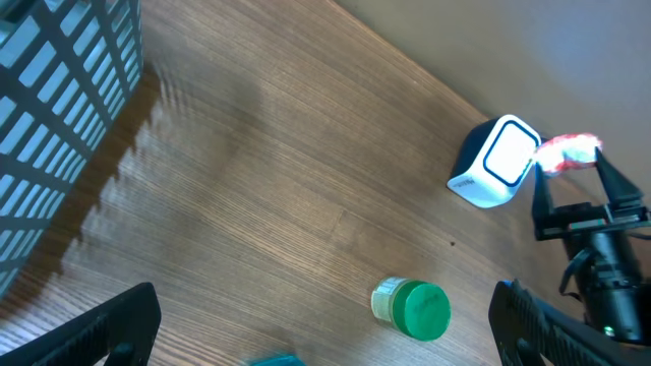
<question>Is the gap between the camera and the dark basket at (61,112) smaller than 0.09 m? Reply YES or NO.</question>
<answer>NO</answer>
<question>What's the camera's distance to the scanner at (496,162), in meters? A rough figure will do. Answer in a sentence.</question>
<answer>In camera coordinates, the scanner at (496,162) has a depth of 0.48 m.</answer>
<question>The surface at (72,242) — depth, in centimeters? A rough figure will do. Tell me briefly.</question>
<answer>The surface at (72,242) is at a depth of 35 cm.</answer>
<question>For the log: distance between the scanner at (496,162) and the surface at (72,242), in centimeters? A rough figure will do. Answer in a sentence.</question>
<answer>Between the scanner at (496,162) and the surface at (72,242), the distance is 54 cm.</answer>
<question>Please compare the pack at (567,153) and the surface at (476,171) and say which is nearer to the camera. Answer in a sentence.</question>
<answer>Comparing the pack at (567,153) and the surface at (476,171), the smaller distance from the camera belongs to the pack at (567,153).</answer>
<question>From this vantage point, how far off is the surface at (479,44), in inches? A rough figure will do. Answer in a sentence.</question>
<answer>The surface at (479,44) appears at a camera distance of 19 in.</answer>
